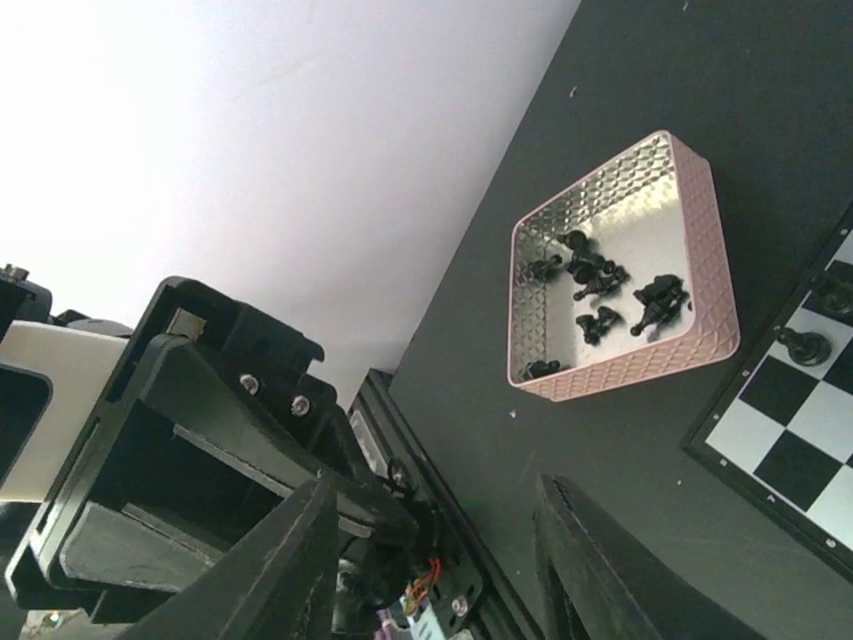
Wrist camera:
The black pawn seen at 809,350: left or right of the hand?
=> It's right for the black pawn seen at 809,350.
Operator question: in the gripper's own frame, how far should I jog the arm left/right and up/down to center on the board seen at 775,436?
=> In the gripper's frame, pointing the fingers straight at the board seen at 775,436 calls for a shift of 19 centimeters to the right and 11 centimeters down.
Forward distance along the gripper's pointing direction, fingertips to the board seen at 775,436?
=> 16 centimeters along the approach axis.
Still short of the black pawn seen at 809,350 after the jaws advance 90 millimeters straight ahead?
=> yes
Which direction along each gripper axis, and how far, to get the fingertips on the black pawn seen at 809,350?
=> The gripper should go 20 centimeters to the right, 6 centimeters down and 18 centimeters forward.
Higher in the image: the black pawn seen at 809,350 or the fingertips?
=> In the image, the black pawn seen at 809,350 appears higher than the fingertips.
